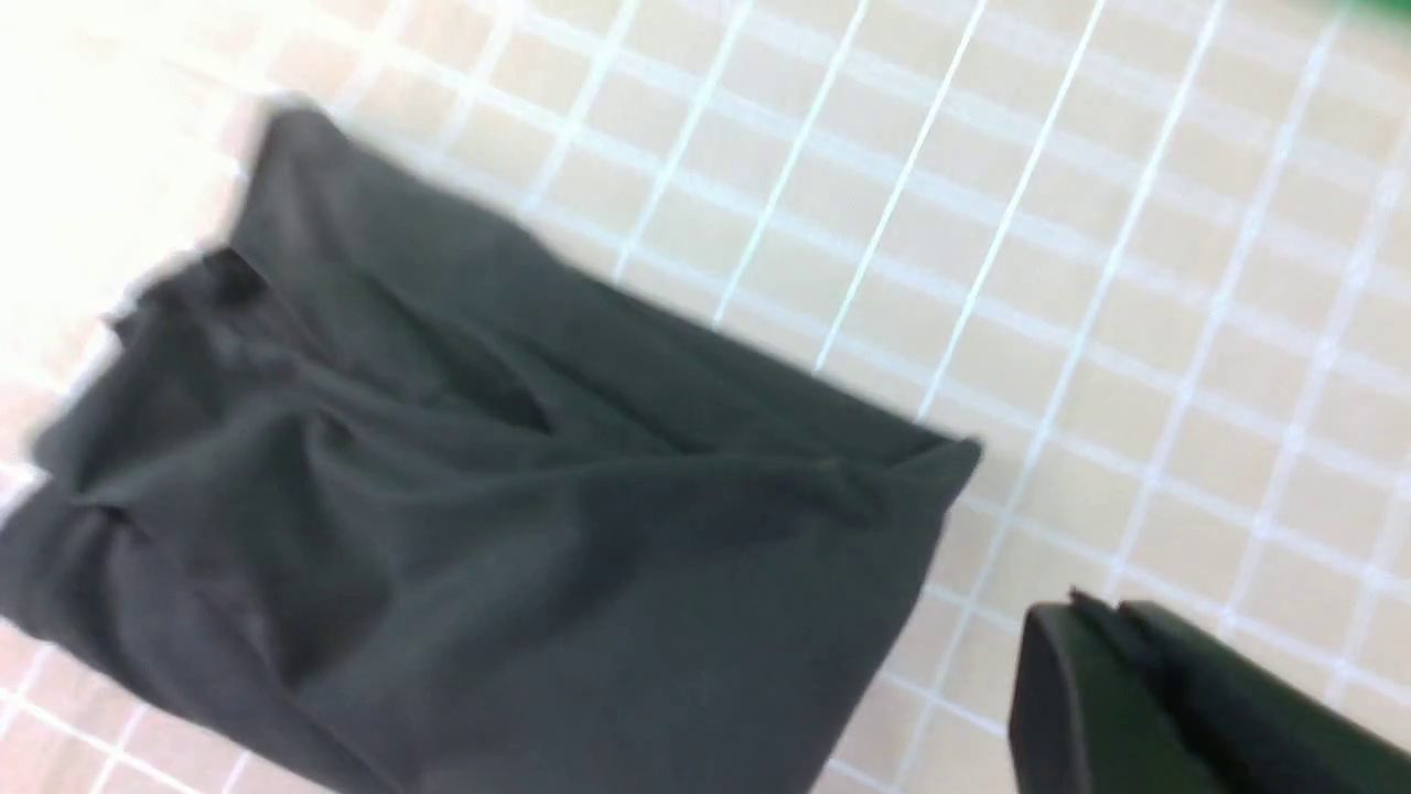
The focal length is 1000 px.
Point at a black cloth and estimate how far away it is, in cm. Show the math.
Pixel: (453, 527)
Edges: (122, 351), (849, 716)
Size in the image = √((849 - 122)² + (716 - 351)²) = 813 px
Real size ≈ 31.5 cm
Depth = focal length · real size / size in the image = 1000 · 31.5 / 813 = 38.7 cm
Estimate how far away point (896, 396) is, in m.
0.42
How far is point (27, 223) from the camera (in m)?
0.45
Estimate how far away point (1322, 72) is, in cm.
43.1
